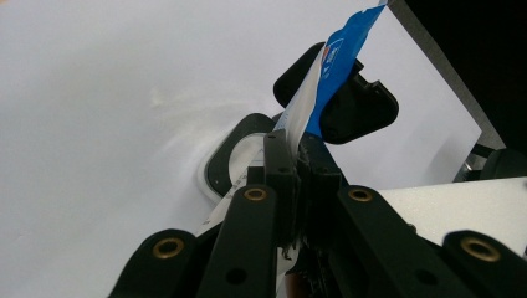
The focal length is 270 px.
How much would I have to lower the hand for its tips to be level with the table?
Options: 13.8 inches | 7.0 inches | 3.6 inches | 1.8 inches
7.0 inches
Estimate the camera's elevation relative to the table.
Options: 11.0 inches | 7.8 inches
11.0 inches
